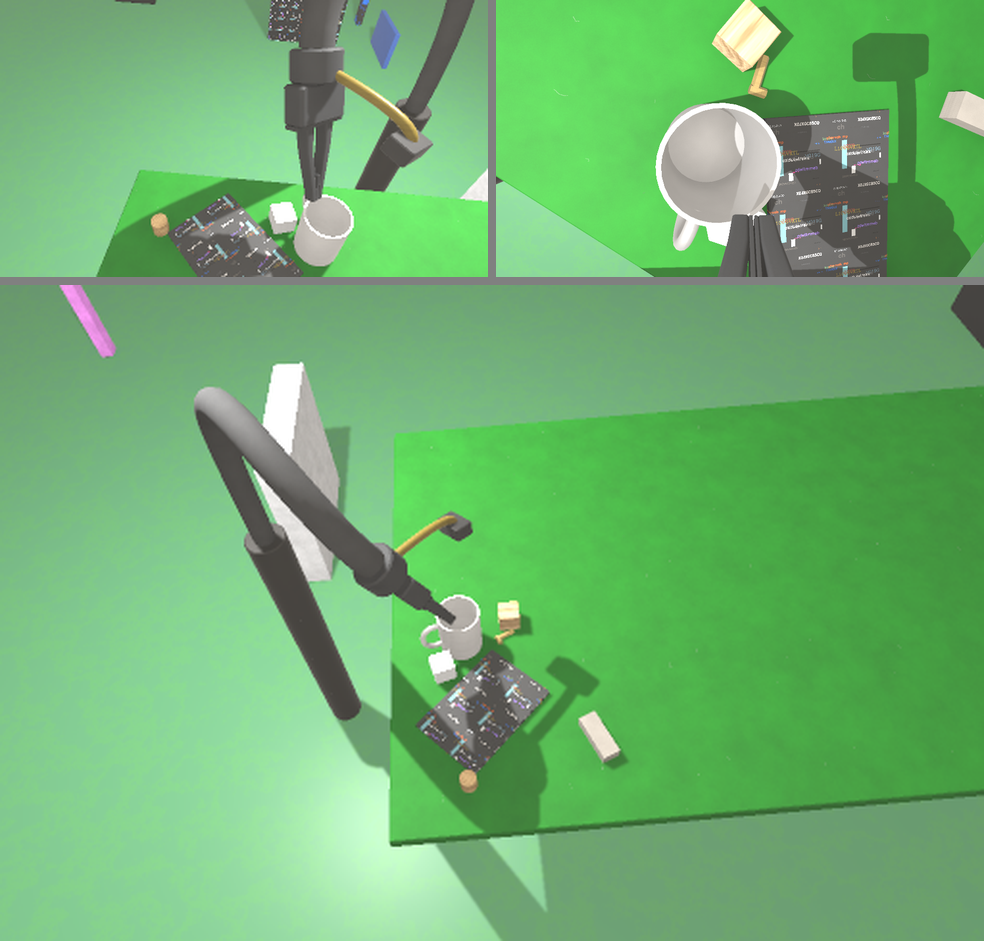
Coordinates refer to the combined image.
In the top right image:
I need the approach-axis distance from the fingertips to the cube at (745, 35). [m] Roughly 0.129 m.
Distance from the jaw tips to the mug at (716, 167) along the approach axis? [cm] Roughly 10.8 cm.
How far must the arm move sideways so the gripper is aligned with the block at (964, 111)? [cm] Right: 23.9 cm.
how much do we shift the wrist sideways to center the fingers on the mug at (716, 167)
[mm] Left: 30 mm.
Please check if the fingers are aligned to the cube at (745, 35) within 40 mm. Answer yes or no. No.
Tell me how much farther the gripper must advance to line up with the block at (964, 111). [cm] Roughly 16.8 cm.
